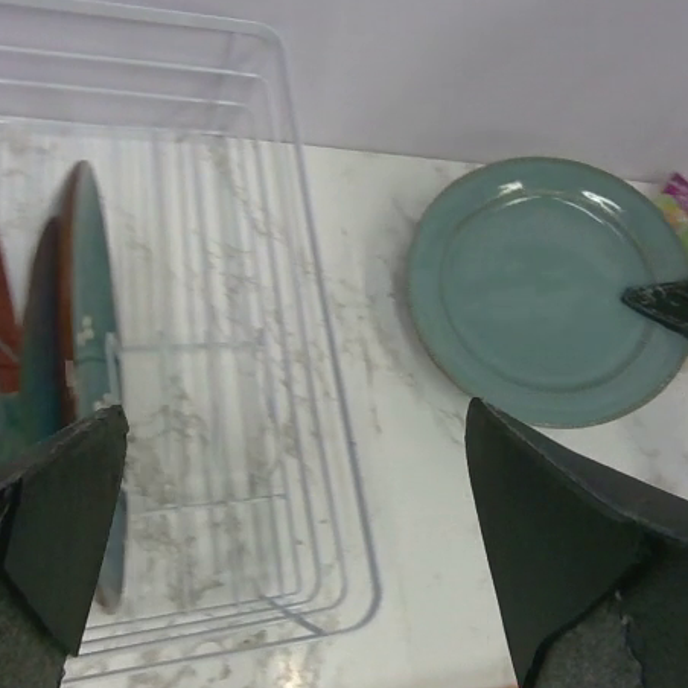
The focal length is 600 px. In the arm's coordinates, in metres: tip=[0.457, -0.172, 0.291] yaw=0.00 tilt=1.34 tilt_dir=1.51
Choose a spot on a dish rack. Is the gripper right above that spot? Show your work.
Dish rack: at (250, 548)
Spot straight below the gripper: (186, 551)
Offset right in the picture ≈ 0.043 m
Offset up in the picture ≈ 0.003 m
Picture right, in the arm's axes = (cos(yaw), sin(yaw)) = (cos(0.00), sin(0.00)) = (1.000, 0.000)
Picture up, in the arm's axes = (-sin(yaw), cos(yaw)) = (0.000, 1.000)
Move = offset right × picture right + offset up × picture up = 0.043 × (1.000, 0.000) + 0.003 × (0.000, 1.000) = (0.043, 0.003) m
New position = tip + move = (0.457, -0.172) + (0.043, 0.003) = (0.500, -0.169) m
Length of the move = √(0.043² + 0.003²) = 0.043 m
Lined up (within 0.02 m)? 0.043 ≥ 0.02, so no
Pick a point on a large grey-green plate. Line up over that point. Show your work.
Large grey-green plate: at (527, 251)
Spot straight below the gripper: (186, 551)
Offset right in the picture ≈ 0.247 m
Offset up in the picture ≈ 0.230 m
Picture right, in the arm's axes = (cos(yaw), sin(yaw)) = (cos(0.00), sin(0.00)) = (1.000, 0.000)
Picture up, in the arm's axes = (-sin(yaw), cos(yaw)) = (0.000, 1.000)
Move = offset right × picture right + offset up × picture up = 0.247 × (1.000, 0.000) + 0.230 × (0.000, 1.000) = (0.247, 0.230) m
New position = tip + move = (0.457, -0.172) + (0.247, 0.230) = (0.704, 0.058) m
Length of the move = √(0.247² + 0.230²) = 0.338 m
Lined up already (within 0.02 m)? 0.338 ≥ 0.02, so no
